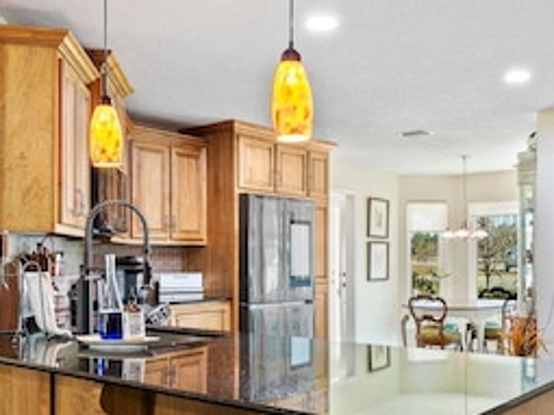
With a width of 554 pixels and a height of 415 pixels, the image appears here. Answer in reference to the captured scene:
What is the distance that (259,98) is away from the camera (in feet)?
16.2

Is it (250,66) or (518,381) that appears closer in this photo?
(518,381)

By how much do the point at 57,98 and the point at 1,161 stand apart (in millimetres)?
385

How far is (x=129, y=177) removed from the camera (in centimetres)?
514

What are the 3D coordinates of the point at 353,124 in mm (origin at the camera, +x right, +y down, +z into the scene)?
(646, -676, 5777)

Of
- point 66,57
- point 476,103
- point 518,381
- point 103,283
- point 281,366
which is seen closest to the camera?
point 518,381

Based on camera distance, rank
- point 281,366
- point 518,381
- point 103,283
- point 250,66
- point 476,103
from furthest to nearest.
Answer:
1. point 476,103
2. point 250,66
3. point 103,283
4. point 281,366
5. point 518,381

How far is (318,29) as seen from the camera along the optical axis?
3567 mm

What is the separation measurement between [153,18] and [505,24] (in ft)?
5.71

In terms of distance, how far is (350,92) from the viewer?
15.6 feet

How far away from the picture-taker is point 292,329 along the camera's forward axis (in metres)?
5.92

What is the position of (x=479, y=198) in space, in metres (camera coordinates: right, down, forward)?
(2.55, -0.10, 8.51)

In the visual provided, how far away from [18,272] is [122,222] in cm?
188

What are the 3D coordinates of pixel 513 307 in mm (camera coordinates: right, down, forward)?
(2475, 1046, 6956)

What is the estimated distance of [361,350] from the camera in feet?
7.51

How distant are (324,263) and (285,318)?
0.82 m

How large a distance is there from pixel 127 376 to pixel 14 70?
198 centimetres

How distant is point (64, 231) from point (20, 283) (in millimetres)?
432

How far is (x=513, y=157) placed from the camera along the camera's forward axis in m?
7.53

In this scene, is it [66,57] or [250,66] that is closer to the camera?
[66,57]

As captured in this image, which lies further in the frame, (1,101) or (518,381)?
(1,101)

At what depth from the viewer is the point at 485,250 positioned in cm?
854

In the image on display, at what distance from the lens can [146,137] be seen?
5.35 meters
